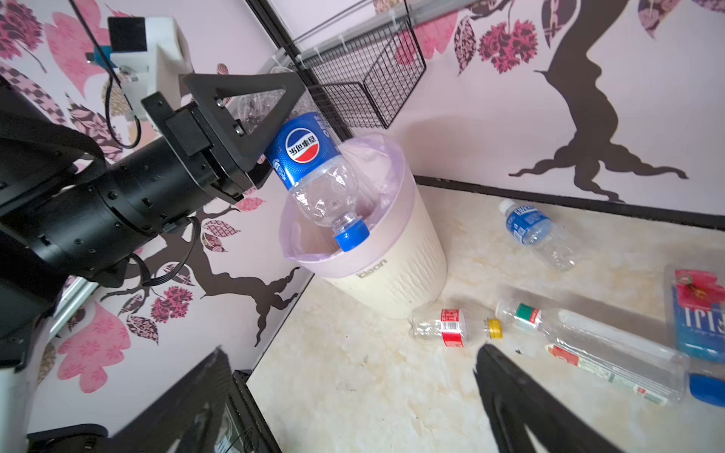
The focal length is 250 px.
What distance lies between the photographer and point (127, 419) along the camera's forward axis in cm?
58.9

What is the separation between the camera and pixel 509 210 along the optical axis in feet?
1.73

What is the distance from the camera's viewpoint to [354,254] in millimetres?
358

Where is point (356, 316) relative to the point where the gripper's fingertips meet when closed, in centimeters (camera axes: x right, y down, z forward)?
(1.1, 18.7, 53.9)

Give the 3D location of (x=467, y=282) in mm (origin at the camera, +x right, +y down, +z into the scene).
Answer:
(244, 135, 537)

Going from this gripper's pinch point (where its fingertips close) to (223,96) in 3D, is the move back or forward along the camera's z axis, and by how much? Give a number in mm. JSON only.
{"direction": "forward", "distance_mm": 86}

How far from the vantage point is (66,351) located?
50.1cm

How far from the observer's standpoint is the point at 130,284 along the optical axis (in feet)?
1.80

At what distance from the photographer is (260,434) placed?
589 millimetres

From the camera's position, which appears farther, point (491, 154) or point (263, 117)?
point (491, 154)

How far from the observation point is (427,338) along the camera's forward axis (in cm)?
47.7

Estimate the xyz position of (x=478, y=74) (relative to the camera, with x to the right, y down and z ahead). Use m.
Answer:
(0.235, -0.244, 0.471)

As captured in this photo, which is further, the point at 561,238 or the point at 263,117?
the point at 561,238

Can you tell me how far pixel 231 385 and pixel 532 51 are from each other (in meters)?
0.99

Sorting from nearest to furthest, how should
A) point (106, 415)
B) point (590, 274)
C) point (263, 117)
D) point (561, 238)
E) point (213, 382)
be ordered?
point (213, 382), point (263, 117), point (590, 274), point (561, 238), point (106, 415)

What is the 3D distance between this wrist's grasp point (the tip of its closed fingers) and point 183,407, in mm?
52

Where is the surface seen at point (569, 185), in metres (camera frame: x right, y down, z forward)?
(0.452, -0.057, 0.526)

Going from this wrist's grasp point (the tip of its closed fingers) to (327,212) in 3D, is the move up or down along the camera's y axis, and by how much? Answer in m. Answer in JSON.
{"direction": "up", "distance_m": 0.053}

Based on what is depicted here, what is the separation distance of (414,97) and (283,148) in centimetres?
48.5

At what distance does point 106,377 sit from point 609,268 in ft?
3.30

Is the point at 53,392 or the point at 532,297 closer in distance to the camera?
the point at 532,297

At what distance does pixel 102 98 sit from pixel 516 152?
83.5 centimetres

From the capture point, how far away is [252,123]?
0.20m

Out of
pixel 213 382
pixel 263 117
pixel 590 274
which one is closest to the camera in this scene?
pixel 213 382

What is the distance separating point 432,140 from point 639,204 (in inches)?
16.13

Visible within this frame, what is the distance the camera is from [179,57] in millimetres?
206

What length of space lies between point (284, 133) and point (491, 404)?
0.19 m
